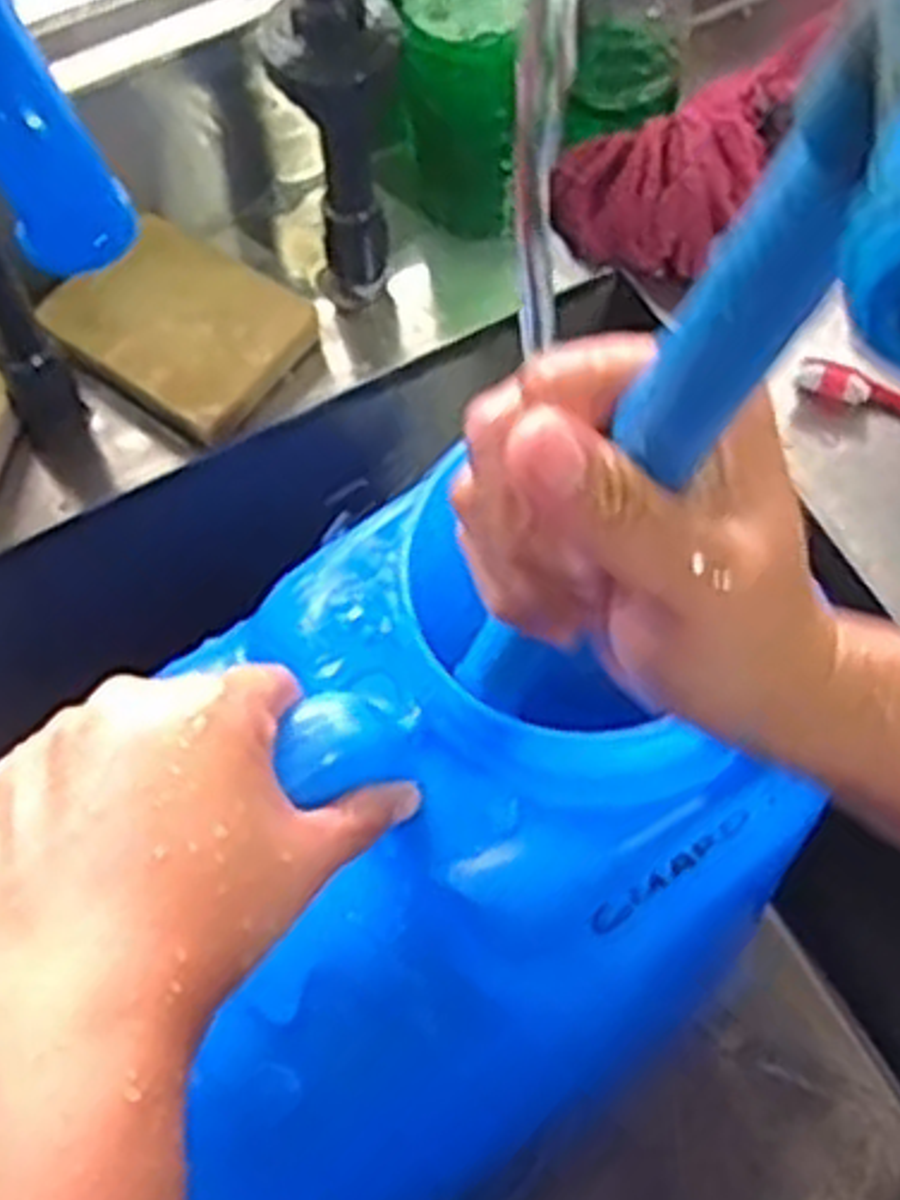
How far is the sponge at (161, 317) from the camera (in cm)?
63.0
